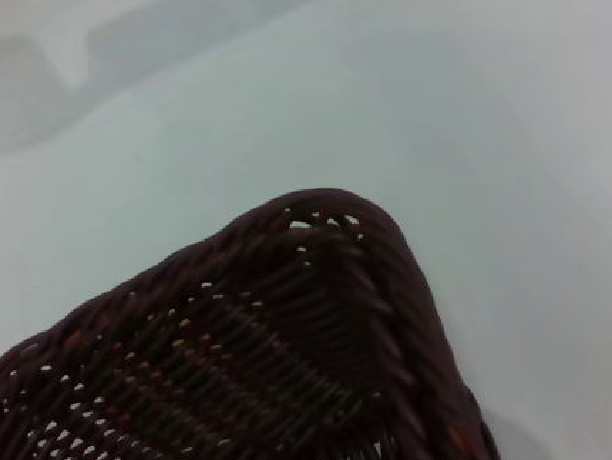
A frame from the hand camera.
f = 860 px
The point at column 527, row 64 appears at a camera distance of 49 centimeters.
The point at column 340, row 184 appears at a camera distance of 45 centimeters.
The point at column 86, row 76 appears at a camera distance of 50 centimeters.
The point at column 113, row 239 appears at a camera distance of 44 centimeters.
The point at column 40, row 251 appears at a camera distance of 44 centimeters.
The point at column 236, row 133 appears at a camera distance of 47 centimeters.
